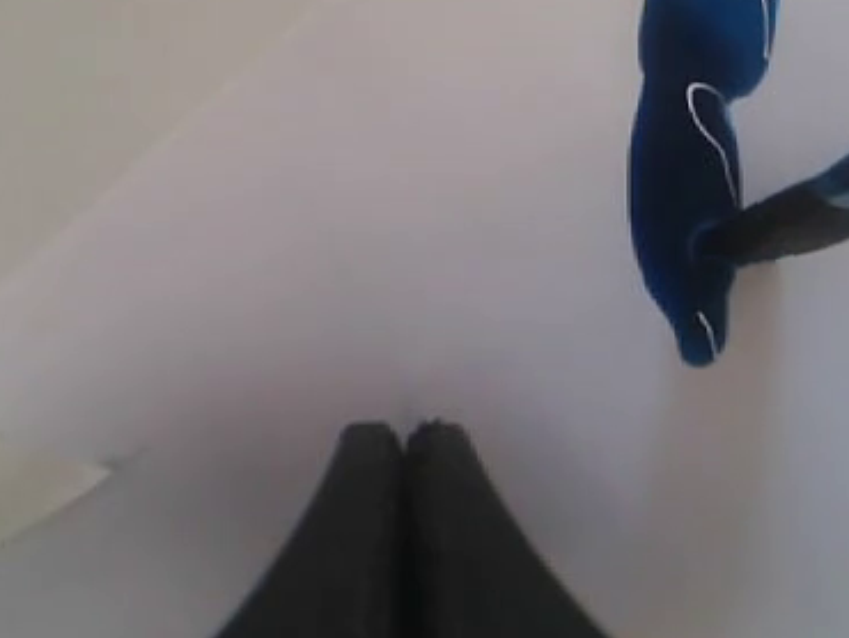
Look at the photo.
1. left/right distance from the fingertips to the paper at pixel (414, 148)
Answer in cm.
Right 0.2 cm
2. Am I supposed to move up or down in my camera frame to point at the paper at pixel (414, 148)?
Up
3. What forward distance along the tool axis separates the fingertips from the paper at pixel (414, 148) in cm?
4.2 cm
